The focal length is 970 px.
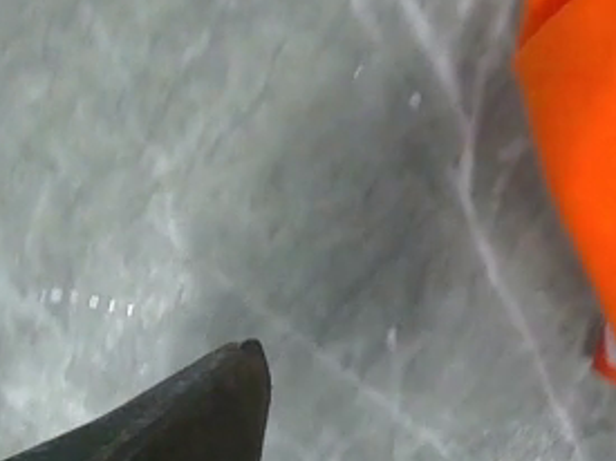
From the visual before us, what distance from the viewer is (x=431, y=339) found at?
0.255 metres

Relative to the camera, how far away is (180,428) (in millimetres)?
115

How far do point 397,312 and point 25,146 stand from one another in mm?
100

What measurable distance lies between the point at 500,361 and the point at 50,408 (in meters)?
0.114

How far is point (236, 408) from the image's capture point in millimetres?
136

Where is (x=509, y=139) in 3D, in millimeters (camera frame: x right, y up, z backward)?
(54, 24, -253)

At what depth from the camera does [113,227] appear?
0.835 feet

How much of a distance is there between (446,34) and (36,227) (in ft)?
0.370

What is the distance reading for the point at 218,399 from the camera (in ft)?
0.422

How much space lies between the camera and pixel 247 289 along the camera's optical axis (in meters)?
0.255

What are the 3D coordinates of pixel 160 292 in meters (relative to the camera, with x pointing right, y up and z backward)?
(-0.035, -0.016, -0.255)

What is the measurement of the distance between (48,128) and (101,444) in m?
0.160

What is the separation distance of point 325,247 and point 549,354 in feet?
0.218

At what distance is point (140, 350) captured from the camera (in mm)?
255

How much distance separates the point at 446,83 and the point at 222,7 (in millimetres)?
59

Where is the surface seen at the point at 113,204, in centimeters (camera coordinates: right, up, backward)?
(-4.6, 0.6, -25.4)

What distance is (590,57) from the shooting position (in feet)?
0.664

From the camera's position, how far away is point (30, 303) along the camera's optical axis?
255 millimetres
